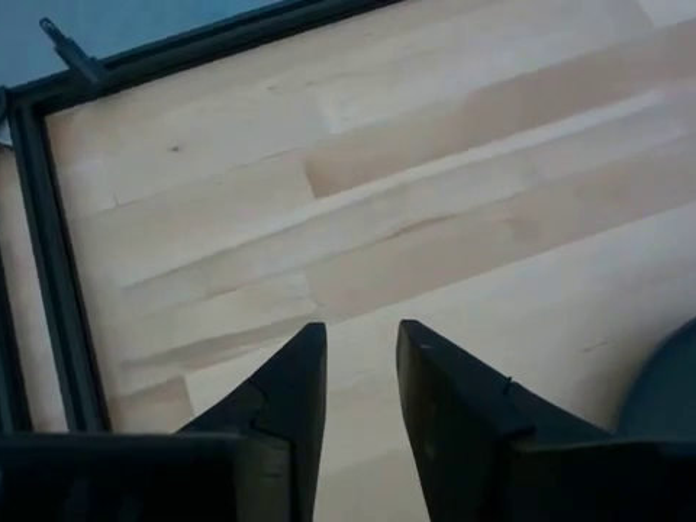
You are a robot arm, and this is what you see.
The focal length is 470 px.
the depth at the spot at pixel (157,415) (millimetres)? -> 321
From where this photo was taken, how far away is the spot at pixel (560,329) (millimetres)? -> 349
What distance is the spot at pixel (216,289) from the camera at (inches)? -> 13.6
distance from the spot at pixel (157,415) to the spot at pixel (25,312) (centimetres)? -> 12.9
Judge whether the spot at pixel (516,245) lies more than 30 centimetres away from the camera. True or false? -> True
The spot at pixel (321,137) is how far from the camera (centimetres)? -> 37.9
